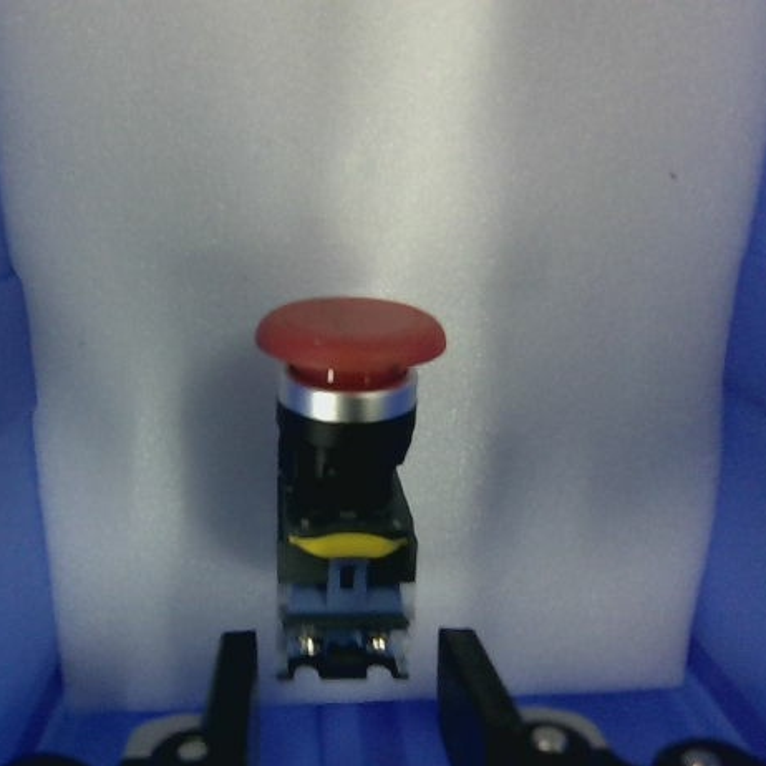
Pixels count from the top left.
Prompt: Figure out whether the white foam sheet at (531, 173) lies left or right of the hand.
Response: Right.

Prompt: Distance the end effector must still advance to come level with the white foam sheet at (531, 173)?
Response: 1.0 inches.

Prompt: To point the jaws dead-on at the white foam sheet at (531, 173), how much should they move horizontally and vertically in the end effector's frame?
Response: 1.7 inches right, 4.2 inches up.

